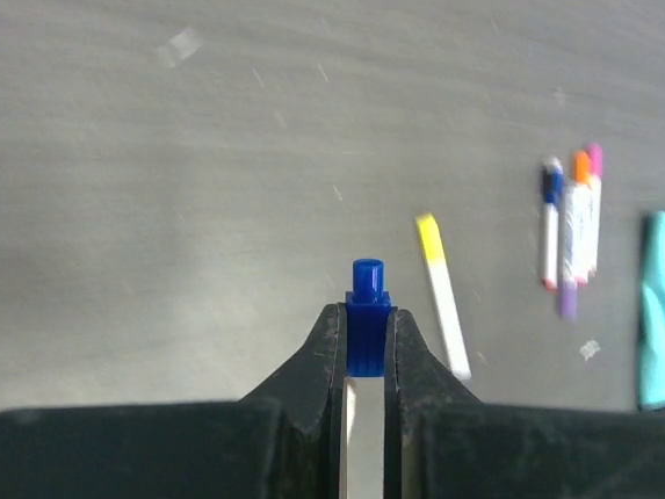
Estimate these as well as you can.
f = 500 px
Need the camera-distance difference: the spot at pixel (651, 64) minus the spot at pixel (265, 364). Use a full sentence.
The depth gap between the spot at pixel (265, 364) and the farther spot at pixel (651, 64) is 271 millimeters.
Need the camera-distance difference: the spot at pixel (535, 315) minus the spot at pixel (464, 36). Use a full sentence.
The depth gap between the spot at pixel (464, 36) and the farther spot at pixel (535, 315) is 56 millimeters.
Need the camera-distance difference: the spot at pixel (296, 239) minus the spot at pixel (142, 180). Use a full sentence.
The depth gap between the spot at pixel (142, 180) and the farther spot at pixel (296, 239) is 46 millimeters.
What's the distance between the spot at pixel (535, 315) and the spot at pixel (464, 36)? Use a full sentence.
As the crow flies, the spot at pixel (535, 315) to the spot at pixel (464, 36) is 234 millimeters.
